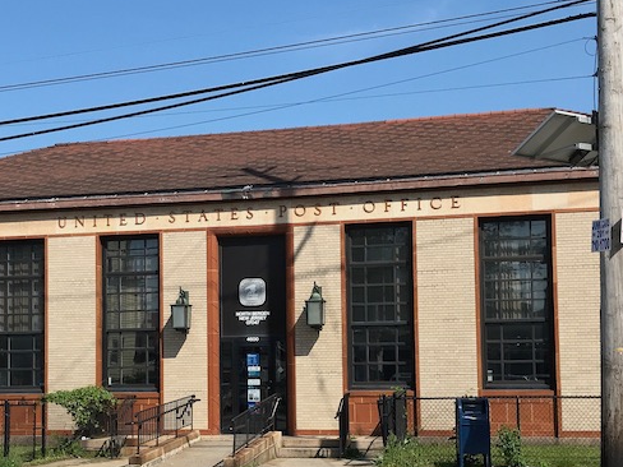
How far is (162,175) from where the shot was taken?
26.3 m

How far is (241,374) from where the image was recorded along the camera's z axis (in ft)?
79.8

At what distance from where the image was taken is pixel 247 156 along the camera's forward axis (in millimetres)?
27437

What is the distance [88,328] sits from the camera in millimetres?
24627

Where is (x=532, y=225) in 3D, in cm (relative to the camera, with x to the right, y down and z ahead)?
(502, -16, 2333)

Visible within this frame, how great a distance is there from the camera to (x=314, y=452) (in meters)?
22.0

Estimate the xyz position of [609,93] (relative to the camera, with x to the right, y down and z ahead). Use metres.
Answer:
(4.38, -2.04, 15.40)

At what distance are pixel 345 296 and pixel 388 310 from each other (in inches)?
42.4

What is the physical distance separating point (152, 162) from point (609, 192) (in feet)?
50.4

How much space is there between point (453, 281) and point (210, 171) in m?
7.19

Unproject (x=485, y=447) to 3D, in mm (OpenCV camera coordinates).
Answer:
(2974, 3662, 17140)

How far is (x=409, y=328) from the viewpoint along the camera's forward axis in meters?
23.6

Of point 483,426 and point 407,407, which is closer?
point 483,426

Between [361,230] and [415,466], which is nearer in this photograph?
[415,466]

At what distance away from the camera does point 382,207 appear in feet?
78.0

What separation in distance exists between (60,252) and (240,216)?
475cm

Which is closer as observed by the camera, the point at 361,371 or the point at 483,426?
the point at 483,426

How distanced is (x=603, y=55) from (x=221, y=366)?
1248 cm

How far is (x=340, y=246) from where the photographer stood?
78.5 ft

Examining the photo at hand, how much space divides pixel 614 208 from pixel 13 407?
52.1 feet

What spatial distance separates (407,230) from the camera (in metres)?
23.9
